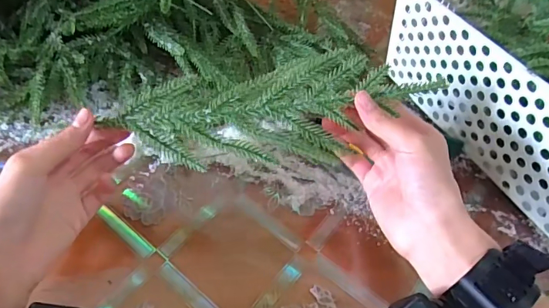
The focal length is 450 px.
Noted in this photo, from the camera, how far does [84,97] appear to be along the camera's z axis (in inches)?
16.71

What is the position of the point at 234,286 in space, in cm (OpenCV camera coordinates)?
(-2.8, 9.5, 31.8)

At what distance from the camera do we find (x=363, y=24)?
0.542m

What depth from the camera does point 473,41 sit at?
34.5 centimetres

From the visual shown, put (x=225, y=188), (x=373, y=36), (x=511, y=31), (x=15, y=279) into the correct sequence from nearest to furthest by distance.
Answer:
1. (x=15, y=279)
2. (x=225, y=188)
3. (x=511, y=31)
4. (x=373, y=36)

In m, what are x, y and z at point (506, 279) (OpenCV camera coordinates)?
(0.131, 0.070, 0.250)

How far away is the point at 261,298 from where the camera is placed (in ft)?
1.026

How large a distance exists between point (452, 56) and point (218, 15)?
23.7 centimetres

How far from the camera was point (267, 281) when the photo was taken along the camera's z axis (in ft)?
1.054

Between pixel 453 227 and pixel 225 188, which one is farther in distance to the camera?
pixel 225 188

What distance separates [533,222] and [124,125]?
32.0 cm

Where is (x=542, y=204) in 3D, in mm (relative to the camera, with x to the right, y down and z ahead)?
(203, 38, 338)

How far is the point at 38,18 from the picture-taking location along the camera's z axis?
42.7cm

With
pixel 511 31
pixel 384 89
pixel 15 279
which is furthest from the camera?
pixel 511 31

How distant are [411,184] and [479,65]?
0.134 meters

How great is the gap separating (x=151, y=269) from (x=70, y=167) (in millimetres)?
94

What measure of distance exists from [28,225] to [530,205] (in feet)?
1.176

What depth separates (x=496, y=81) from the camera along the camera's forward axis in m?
0.338

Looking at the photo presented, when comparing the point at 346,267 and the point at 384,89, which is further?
the point at 346,267

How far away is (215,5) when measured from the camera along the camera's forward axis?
46.9cm

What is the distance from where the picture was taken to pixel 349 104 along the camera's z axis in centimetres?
31.4

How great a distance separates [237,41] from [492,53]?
0.797 feet
